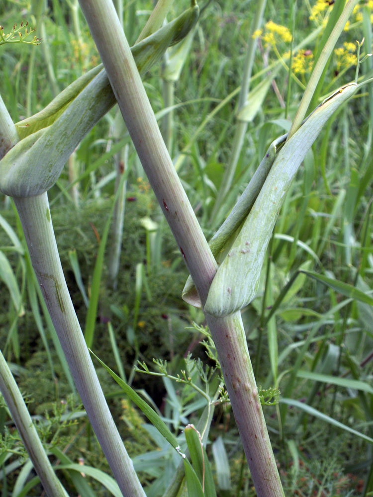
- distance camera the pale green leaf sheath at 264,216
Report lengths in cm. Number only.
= 33.0
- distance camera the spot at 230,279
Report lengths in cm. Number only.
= 32.5
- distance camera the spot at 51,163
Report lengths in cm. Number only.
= 32.4
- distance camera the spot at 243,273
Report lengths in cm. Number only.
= 32.7
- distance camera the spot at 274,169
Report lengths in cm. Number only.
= 33.2
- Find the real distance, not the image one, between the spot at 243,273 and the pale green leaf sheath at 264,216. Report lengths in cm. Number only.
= 3.4
